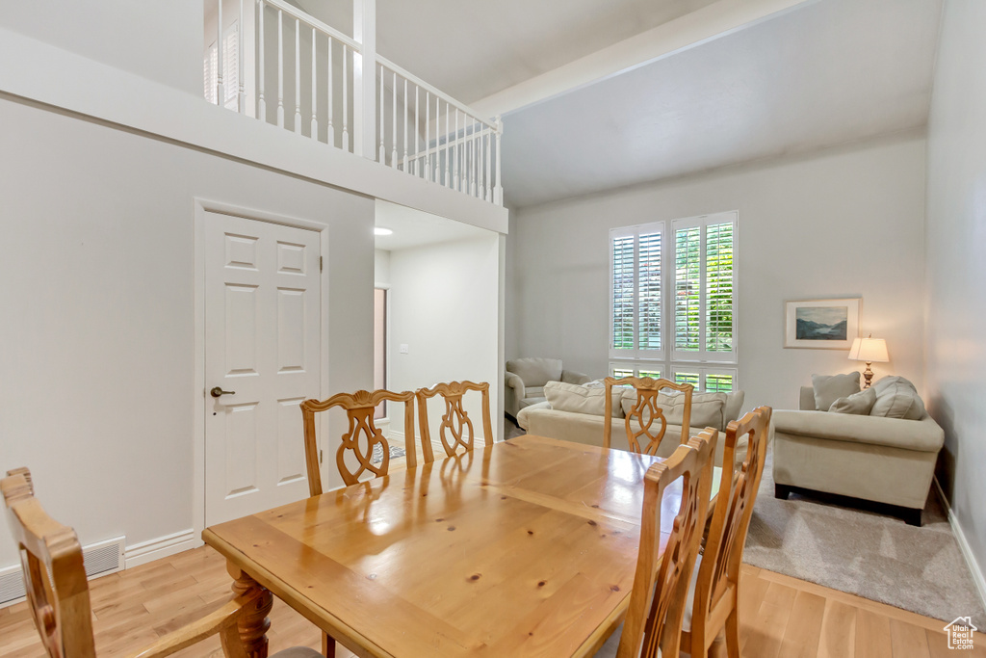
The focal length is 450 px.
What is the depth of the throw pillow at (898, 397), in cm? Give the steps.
Endpoints: (870, 413), (926, 413)
Real size: about 37.4 cm
Size in the image = 926 - 870 = 56 px
Depth = focal length * real size / size in the image = 450 * 37.4 / 56 = 300.5 cm
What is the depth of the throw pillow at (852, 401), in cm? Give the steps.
Endpoints: (829, 411), (876, 395)
Real size: about 34.3 cm
Size in the image = sqrt((876 - 829)^2 + (411 - 395)^2) = 50 px
Depth = focal length * real size / size in the image = 450 * 34.3 / 50 = 308.7 cm
